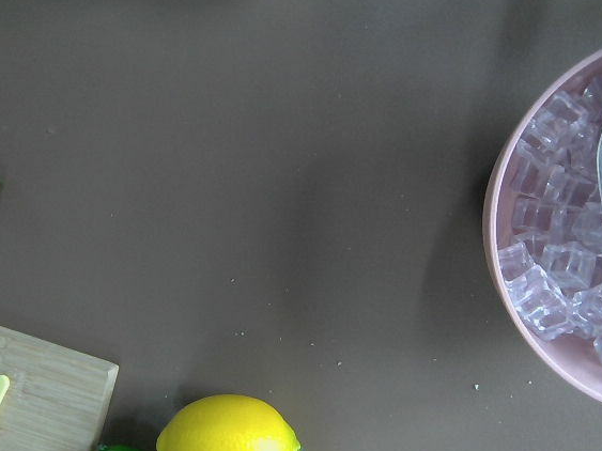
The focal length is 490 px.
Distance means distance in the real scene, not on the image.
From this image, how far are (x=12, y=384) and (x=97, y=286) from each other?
90 mm

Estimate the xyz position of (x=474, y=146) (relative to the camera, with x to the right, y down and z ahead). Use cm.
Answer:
(12.1, -5.5, 34.3)

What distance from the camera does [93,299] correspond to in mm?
365

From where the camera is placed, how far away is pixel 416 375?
1.153 ft

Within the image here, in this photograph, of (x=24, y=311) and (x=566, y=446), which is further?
(x=24, y=311)

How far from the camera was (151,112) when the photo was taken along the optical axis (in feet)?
1.173

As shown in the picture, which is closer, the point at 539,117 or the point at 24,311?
the point at 539,117

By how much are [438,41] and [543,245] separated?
6.13 inches

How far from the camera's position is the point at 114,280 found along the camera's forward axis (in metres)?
0.364

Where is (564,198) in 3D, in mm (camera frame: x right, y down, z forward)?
(161, -17, 299)

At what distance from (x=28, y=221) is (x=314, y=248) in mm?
212

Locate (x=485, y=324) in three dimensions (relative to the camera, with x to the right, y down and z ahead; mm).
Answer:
(131, 70, 347)

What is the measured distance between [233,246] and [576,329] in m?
0.227

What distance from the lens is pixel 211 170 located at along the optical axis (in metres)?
0.356

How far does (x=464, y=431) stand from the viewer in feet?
1.149

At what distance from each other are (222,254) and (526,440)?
0.253 metres

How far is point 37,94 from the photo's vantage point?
1.191 feet

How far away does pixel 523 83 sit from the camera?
1.114 ft

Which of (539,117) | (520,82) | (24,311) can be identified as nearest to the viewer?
(539,117)

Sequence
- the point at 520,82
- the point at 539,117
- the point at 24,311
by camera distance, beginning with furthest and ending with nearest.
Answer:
the point at 24,311 → the point at 520,82 → the point at 539,117

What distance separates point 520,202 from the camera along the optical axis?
323mm

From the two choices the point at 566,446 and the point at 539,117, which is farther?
the point at 566,446

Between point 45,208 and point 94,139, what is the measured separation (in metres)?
0.063
